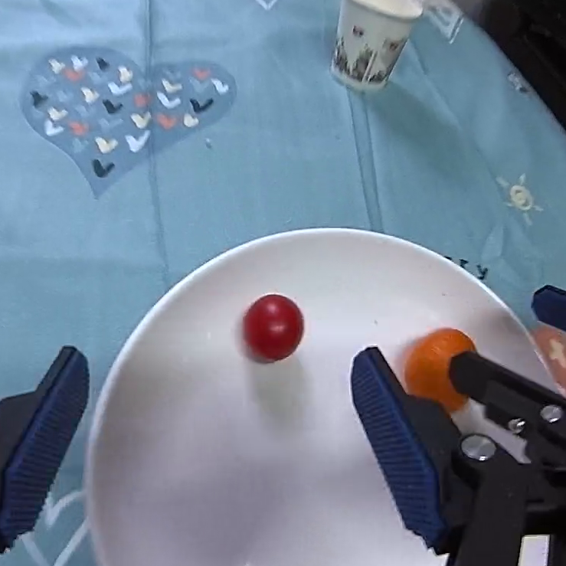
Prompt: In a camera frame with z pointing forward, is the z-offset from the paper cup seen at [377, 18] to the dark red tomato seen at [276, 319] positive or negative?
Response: negative

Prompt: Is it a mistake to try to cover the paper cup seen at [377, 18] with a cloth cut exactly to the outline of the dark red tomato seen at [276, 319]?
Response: yes

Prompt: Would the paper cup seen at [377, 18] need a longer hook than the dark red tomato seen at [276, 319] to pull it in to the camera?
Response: yes

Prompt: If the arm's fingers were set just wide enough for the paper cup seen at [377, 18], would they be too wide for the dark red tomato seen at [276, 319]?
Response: yes

